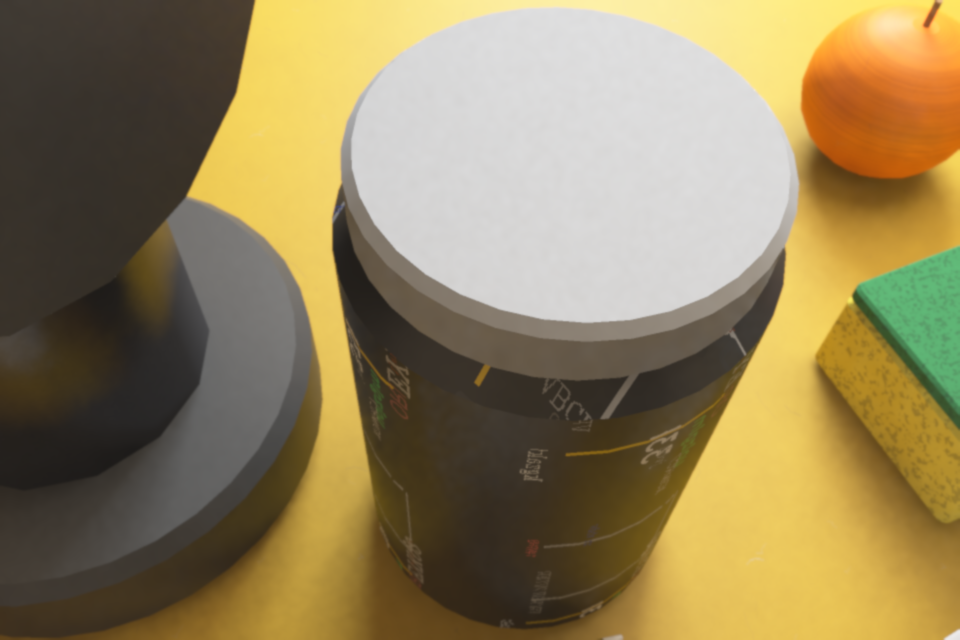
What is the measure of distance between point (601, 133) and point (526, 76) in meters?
0.019

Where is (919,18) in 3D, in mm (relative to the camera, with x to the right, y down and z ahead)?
(151, -104, 310)

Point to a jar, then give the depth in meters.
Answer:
(551, 296), 0.134 meters

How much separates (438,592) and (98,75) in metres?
0.152

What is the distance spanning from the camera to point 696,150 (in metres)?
0.153

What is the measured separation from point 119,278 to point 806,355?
0.214 meters

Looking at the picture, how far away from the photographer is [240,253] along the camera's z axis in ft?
0.896

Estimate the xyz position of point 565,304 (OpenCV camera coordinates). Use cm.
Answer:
(1.3, -0.2, 13.3)

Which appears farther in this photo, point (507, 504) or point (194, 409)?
point (194, 409)

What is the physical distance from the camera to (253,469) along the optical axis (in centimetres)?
23.5

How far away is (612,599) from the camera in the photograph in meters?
0.245

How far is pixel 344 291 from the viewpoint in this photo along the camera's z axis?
0.159 metres

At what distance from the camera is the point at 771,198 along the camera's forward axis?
147 mm

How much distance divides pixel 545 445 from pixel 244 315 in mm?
135

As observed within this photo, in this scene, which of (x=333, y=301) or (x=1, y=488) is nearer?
(x=1, y=488)

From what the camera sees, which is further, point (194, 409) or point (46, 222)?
point (194, 409)

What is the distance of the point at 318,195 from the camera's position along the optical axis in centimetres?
33.4

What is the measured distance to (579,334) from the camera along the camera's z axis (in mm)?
132
